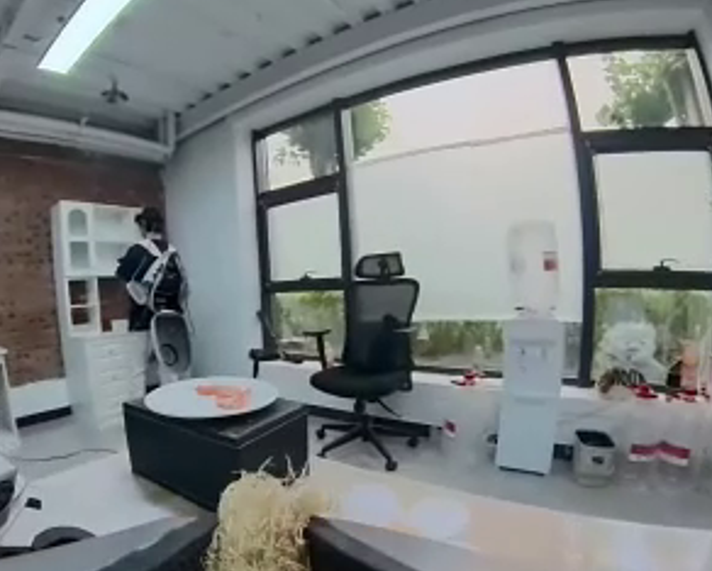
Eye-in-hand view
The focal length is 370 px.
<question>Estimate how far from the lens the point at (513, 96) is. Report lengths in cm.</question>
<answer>248</answer>
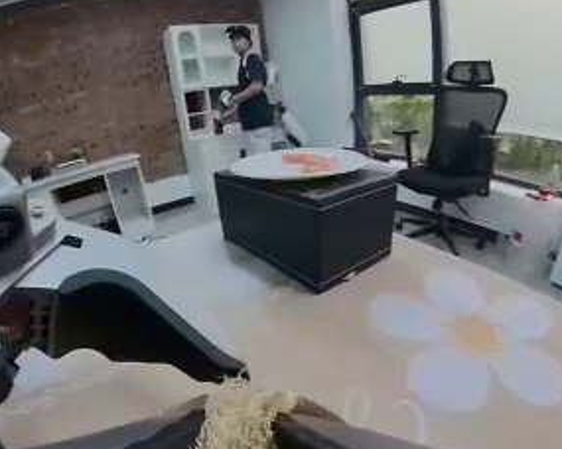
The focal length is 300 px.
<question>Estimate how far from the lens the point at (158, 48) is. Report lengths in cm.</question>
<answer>277</answer>
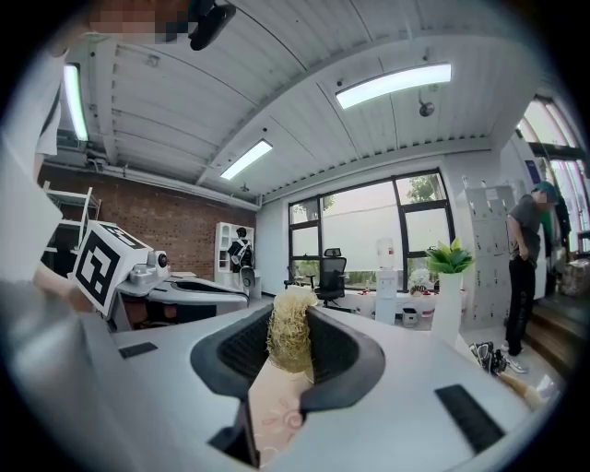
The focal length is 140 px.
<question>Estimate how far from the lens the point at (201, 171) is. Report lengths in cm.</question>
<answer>252</answer>
